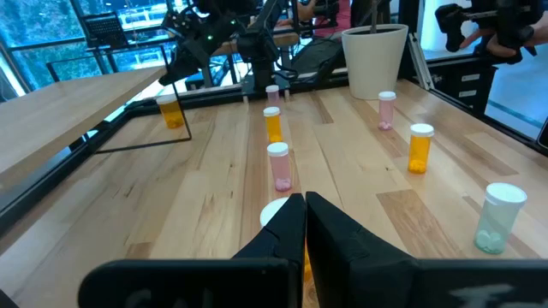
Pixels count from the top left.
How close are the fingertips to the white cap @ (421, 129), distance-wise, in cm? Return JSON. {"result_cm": 28.8}
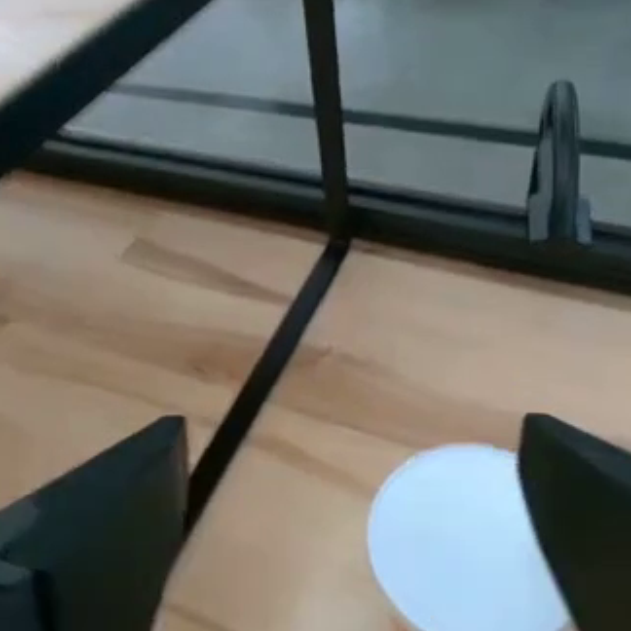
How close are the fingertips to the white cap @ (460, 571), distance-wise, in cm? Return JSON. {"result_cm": 4.0}
